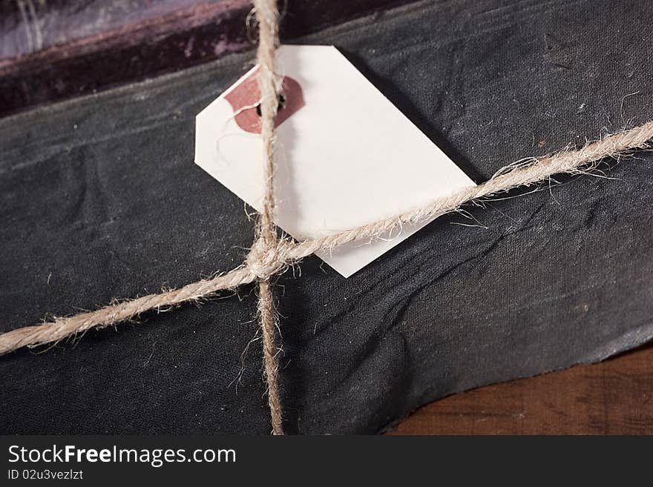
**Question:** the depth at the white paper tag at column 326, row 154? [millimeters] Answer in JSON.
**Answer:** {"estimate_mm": 238}

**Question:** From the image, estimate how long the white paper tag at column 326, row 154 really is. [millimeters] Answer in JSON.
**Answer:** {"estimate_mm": 62}

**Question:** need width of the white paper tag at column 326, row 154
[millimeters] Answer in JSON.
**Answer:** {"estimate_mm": 39}

